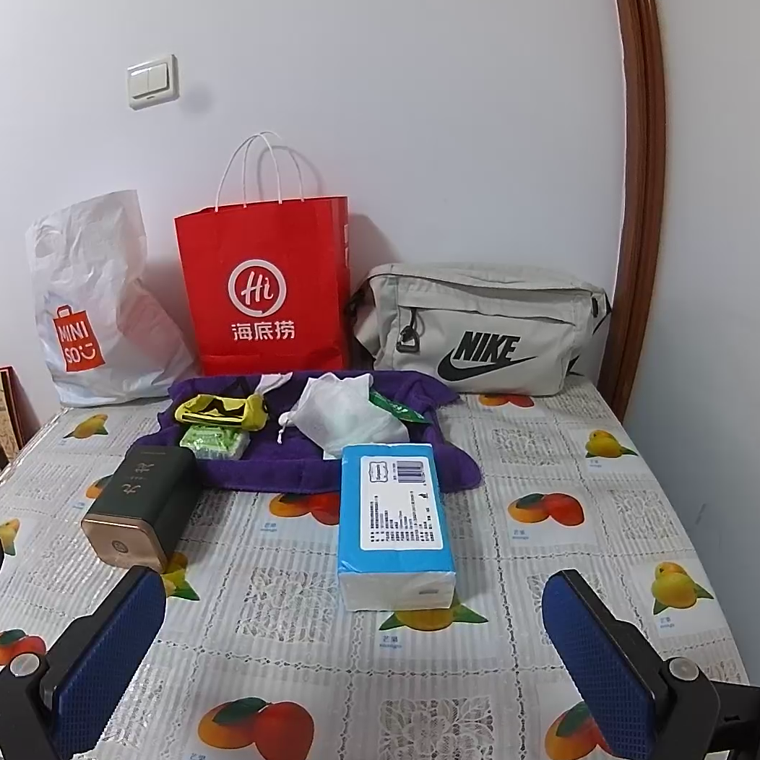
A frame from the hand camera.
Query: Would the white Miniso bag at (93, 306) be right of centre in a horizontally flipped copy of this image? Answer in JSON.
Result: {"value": "yes"}
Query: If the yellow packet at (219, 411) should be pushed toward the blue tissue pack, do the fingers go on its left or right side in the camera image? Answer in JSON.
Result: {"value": "left"}
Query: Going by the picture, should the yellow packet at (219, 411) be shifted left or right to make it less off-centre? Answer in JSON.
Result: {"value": "right"}
